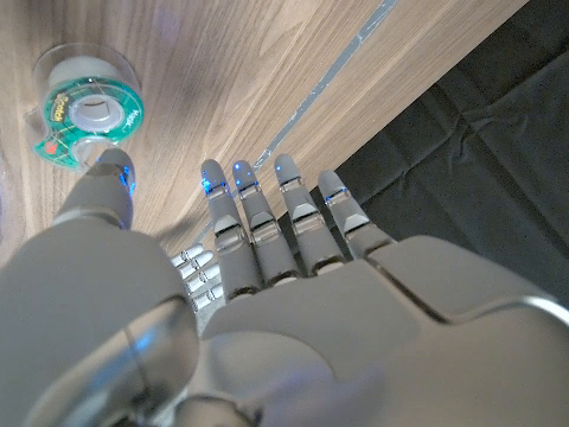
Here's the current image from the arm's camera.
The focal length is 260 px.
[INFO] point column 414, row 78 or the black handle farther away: Not in this picture
[INFO] extra depth of point column 509, row 267 over point column 362, row 52: 178 mm
[INFO] dispenser in view: YES
[INFO] point column 198, row 262 ↔ point column 372, row 134 distance: 379 mm
